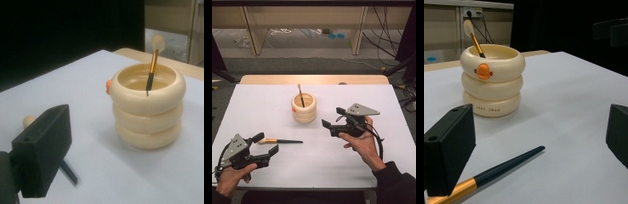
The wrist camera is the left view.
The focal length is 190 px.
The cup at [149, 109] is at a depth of 8.4 in.
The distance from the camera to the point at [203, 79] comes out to 16.7 in.
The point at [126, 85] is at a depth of 10.8 in.
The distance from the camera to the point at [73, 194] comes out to 9.1 in.
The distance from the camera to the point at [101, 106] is 14.4 in.
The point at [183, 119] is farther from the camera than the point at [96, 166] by 1.7 in.
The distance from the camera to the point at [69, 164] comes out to 10.6 in.
